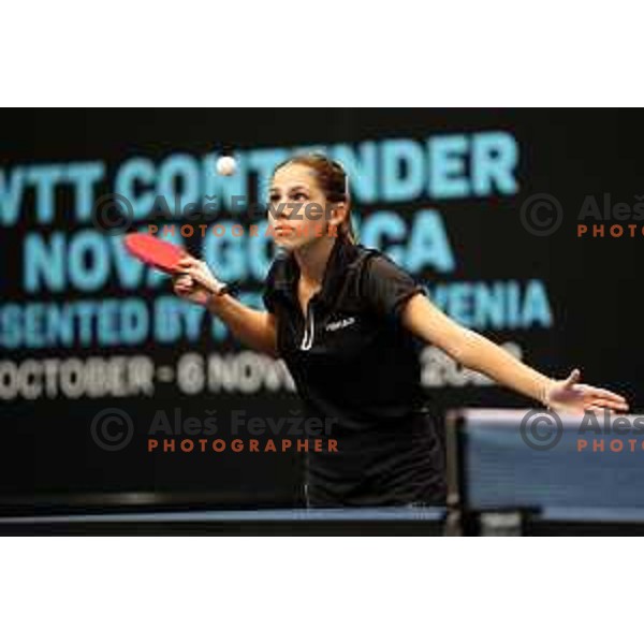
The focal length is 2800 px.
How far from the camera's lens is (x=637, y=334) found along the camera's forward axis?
13445mm

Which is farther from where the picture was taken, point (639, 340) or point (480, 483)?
point (639, 340)

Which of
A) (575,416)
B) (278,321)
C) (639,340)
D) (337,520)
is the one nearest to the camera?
(337,520)

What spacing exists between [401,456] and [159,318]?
7335 millimetres

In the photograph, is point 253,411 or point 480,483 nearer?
point 480,483

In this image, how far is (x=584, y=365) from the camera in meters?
13.5

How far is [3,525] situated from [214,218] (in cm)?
760

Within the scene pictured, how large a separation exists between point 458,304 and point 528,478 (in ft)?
20.7

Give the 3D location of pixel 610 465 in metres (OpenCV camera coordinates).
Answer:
(0.80, 0.40, 7.76)

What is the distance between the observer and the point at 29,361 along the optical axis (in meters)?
14.8

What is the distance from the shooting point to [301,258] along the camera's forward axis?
291 inches

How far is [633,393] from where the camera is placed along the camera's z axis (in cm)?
1348

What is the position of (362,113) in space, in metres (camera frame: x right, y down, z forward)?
(0.20, -1.03, 13.80)

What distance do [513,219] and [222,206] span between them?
5.46 ft

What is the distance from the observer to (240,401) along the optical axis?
1434 cm

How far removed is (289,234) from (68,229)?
7.65 metres

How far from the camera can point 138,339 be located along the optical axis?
14.5m

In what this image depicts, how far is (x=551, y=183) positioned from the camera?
44.4ft

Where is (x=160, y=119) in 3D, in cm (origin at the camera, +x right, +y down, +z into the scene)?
(-84, -105, 1451)

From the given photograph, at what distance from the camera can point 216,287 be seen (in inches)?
296

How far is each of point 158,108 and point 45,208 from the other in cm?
96

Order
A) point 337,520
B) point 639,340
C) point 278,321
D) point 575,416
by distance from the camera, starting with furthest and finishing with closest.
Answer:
point 639,340 > point 575,416 > point 278,321 > point 337,520
